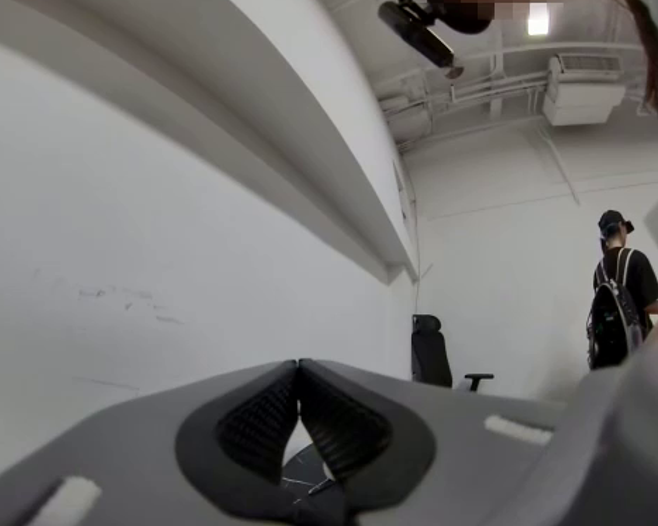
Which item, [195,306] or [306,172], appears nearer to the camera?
[195,306]

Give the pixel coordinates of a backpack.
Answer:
[613, 310]

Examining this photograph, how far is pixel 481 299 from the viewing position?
1.75 metres

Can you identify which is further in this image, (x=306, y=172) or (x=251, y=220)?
(x=306, y=172)

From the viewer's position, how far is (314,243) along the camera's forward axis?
62.1 cm

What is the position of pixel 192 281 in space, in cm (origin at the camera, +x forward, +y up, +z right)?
(27.5, -2.9, -20.3)

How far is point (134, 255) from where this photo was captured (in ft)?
0.66

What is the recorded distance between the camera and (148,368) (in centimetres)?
19.8

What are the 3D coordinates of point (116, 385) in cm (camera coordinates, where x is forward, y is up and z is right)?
(15.5, -15.3, -24.6)

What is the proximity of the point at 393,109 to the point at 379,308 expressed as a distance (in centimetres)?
187.2

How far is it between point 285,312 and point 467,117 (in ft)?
9.50

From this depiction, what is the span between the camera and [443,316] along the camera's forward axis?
1852 millimetres

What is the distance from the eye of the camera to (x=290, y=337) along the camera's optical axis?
1.562ft

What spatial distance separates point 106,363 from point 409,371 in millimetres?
1705

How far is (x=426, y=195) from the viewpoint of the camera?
2.18 meters

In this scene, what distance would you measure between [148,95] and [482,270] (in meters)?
2.34

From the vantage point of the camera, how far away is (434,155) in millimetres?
2218

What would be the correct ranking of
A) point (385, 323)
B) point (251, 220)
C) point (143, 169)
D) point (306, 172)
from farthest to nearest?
point (385, 323) → point (306, 172) → point (251, 220) → point (143, 169)
